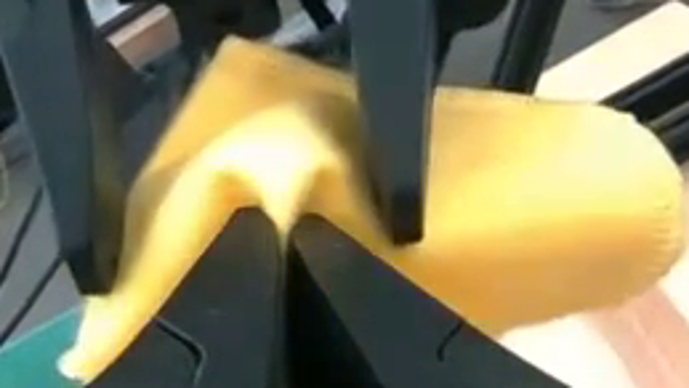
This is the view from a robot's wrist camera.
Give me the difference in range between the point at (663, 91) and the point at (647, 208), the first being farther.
Approximately 43 cm.
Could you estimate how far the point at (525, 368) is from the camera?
Approximately 7 cm.
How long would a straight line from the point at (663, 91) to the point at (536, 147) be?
Approximately 47 cm.
